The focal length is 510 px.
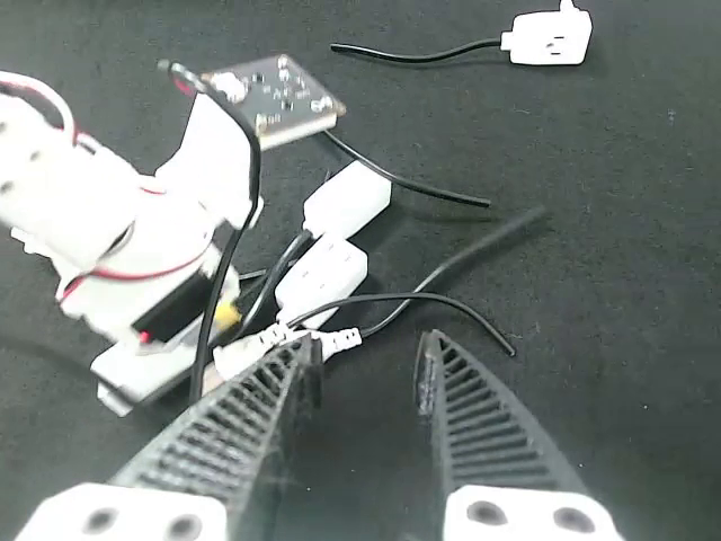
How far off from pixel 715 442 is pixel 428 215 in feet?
0.579

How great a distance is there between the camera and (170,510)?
0.243 feet

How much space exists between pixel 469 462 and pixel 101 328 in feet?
0.449

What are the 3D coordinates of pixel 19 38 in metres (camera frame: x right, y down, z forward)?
(-0.291, -0.196, 0.444)

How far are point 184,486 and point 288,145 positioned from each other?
11.14 inches

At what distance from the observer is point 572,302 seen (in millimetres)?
266

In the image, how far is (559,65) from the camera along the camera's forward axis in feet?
1.152

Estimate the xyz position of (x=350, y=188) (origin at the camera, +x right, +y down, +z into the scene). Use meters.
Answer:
(-0.002, -0.044, 0.295)

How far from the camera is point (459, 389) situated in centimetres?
11.1

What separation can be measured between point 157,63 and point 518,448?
0.409 metres

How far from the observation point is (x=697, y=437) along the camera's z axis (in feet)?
0.751

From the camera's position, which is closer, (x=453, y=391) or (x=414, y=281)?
(x=453, y=391)

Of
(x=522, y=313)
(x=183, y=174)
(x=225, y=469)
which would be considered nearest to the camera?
(x=225, y=469)

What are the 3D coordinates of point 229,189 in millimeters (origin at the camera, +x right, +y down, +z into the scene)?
(-48, -29, 196)

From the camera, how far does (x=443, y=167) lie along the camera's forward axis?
0.320 m

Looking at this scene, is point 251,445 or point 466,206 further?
point 466,206

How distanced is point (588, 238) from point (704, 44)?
18.1cm

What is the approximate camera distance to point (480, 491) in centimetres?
8.2

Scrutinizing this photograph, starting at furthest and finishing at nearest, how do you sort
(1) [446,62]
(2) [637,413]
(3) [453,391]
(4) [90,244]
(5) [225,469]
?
1. (1) [446,62]
2. (2) [637,413]
3. (4) [90,244]
4. (3) [453,391]
5. (5) [225,469]

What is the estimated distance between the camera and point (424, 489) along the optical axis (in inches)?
9.17

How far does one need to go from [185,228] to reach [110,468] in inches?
5.61

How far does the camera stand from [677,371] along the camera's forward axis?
243mm
